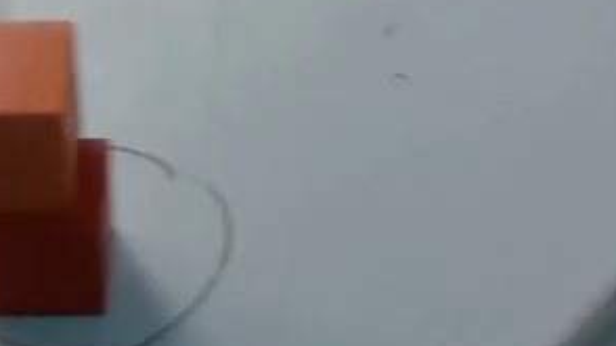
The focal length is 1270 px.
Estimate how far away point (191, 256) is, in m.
0.52
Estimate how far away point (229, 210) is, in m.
0.54
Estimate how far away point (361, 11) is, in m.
0.63
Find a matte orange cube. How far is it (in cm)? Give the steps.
Location: (3, 97)
Edges: (1, 22), (1, 210)
Size in the image = 210 - 22 = 188 px
True size ≈ 6.8 cm
Distance = focal length · true size / size in the image = 1270 · 6.8 / 188 = 45.9 cm
